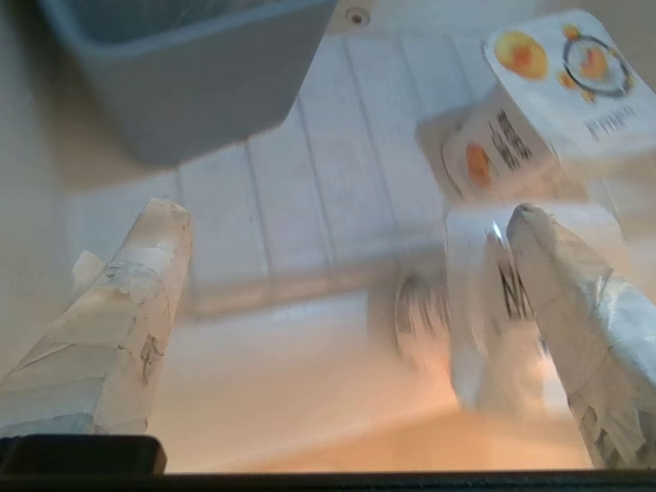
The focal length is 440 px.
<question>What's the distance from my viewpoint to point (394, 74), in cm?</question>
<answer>30.8 cm.</answer>
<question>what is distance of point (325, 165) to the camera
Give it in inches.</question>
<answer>10.9 in.</answer>
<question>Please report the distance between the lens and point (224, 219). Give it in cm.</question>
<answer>25.5 cm.</answer>
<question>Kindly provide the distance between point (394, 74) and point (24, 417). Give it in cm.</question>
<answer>29.8 cm.</answer>
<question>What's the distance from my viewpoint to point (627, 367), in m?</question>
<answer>0.078 m.</answer>
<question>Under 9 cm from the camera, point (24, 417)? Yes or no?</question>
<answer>Yes.</answer>
